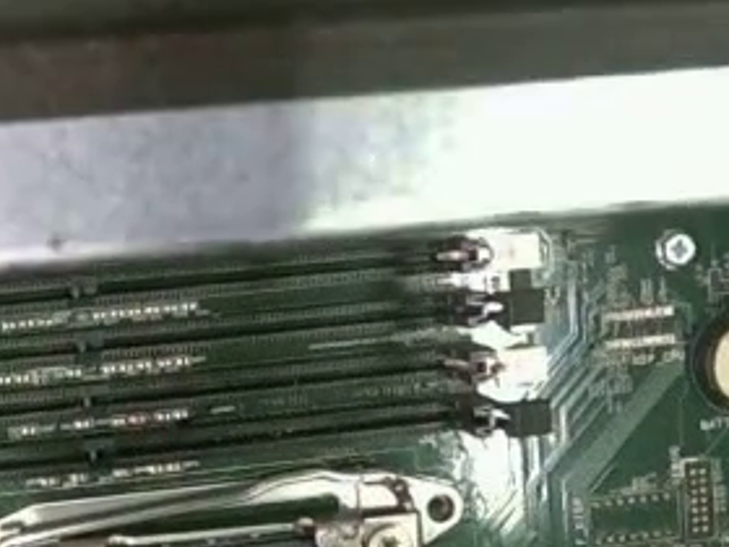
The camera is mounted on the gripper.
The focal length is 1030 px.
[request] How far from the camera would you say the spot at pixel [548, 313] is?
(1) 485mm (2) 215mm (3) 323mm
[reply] (2)
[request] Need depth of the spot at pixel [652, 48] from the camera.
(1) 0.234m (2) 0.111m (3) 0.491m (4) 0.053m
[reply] (4)
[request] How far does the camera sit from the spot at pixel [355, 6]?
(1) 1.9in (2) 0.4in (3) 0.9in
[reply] (1)
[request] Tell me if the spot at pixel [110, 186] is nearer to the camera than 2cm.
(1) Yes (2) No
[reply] (2)
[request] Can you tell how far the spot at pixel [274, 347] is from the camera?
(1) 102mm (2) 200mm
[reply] (2)
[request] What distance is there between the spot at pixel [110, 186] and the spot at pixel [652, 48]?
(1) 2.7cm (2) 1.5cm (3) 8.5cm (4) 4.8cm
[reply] (1)
